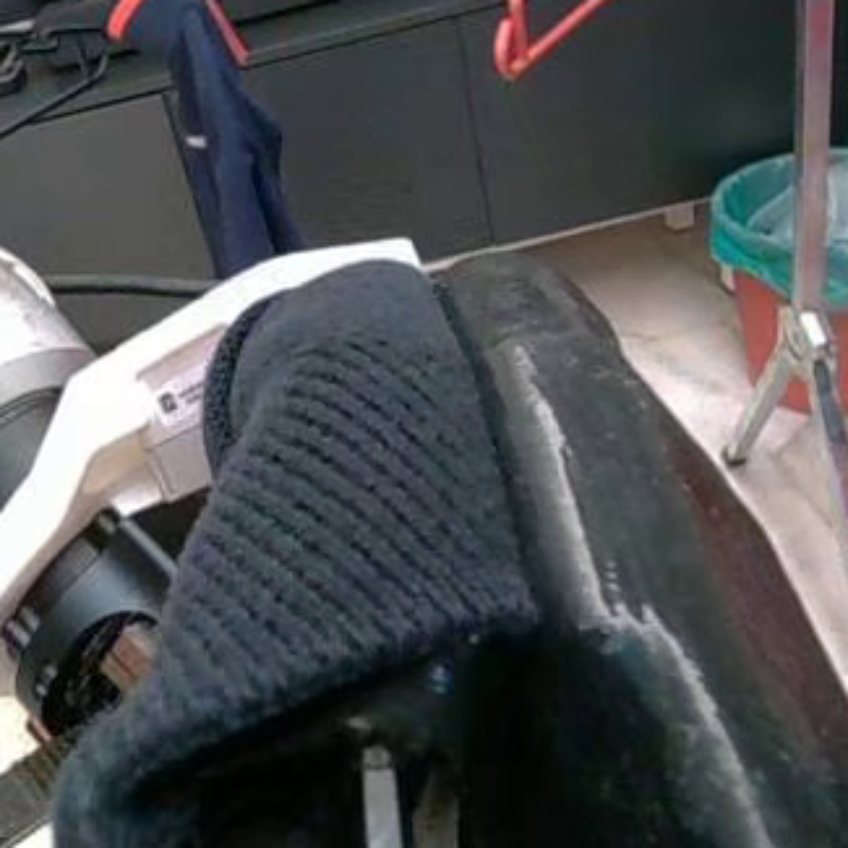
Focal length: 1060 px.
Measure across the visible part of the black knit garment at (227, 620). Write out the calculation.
Actual size ≈ 4.2 cm
Edge pixels: (57, 782), (476, 386)
Size in pixels = √((476 - 57)² + (782 - 386)²) = 577 px
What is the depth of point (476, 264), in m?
0.097
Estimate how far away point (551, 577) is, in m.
0.071
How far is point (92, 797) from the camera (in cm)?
7.2
